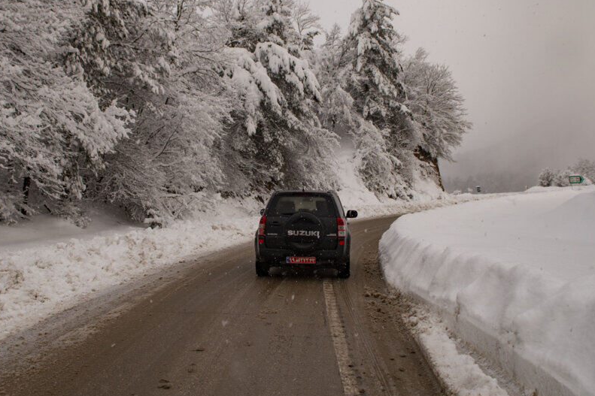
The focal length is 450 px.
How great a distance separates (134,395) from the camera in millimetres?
3646

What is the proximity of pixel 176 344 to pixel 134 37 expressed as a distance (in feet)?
44.2

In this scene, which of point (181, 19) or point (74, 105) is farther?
point (181, 19)

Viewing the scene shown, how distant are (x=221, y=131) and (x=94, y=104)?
827 cm

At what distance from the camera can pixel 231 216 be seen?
21728mm

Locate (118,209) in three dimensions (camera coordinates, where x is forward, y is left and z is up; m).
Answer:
(17.36, 7.06, -0.42)

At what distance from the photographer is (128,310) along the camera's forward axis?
6192 millimetres

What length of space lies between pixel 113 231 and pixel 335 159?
20.4m

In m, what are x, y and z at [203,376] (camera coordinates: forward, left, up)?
(4.05, 0.84, -1.57)

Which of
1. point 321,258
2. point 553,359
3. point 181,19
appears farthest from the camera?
point 181,19

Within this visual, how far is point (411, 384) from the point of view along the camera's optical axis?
13.0 feet

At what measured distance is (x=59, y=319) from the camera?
5744mm

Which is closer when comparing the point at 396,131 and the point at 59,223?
the point at 59,223

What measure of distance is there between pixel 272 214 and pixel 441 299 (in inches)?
151

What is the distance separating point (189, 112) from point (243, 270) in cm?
861

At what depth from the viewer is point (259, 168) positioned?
24.5m

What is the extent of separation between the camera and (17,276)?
7.11 meters

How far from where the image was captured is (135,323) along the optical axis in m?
5.59

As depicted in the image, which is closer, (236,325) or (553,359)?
(553,359)

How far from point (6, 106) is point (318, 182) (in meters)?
19.6

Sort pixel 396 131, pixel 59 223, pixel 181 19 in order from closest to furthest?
1. pixel 59 223
2. pixel 181 19
3. pixel 396 131

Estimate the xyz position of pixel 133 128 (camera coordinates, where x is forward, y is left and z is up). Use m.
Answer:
(15.96, 6.01, 2.58)

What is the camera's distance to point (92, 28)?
1323 centimetres
